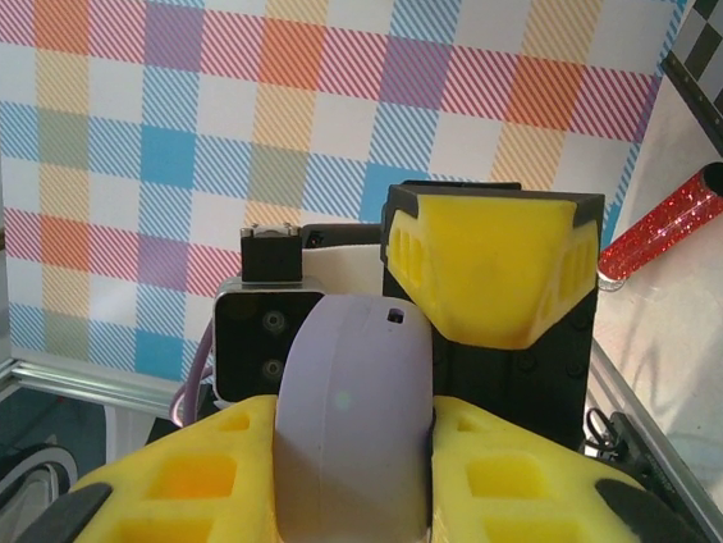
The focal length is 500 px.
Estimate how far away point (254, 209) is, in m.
0.774
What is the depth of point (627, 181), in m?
0.689
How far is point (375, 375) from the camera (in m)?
0.083
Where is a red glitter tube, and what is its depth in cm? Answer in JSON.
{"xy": [717, 185], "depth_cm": 41.5}
